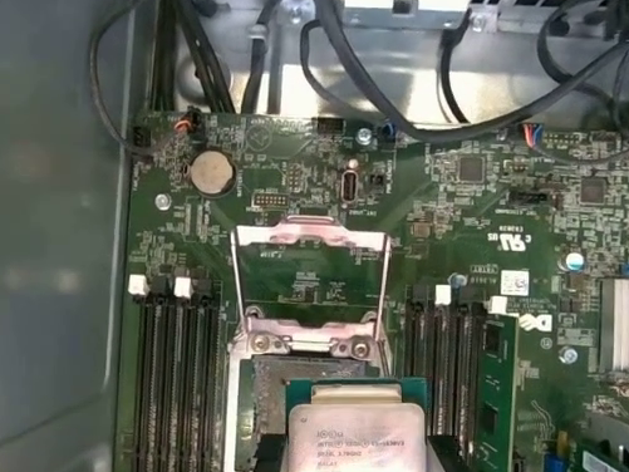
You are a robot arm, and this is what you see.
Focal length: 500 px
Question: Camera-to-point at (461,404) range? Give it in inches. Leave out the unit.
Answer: 8.8

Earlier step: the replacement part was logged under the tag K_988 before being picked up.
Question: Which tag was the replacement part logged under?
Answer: K_988

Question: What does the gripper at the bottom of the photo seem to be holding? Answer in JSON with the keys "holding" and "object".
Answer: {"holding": true, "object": "square processor chip with a silver metal top"}

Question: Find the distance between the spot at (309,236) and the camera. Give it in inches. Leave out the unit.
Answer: 9.3

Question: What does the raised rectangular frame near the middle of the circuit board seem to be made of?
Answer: Shiny metal

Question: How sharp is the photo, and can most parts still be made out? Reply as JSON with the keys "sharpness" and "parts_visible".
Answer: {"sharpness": "slightly soft", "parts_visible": true}

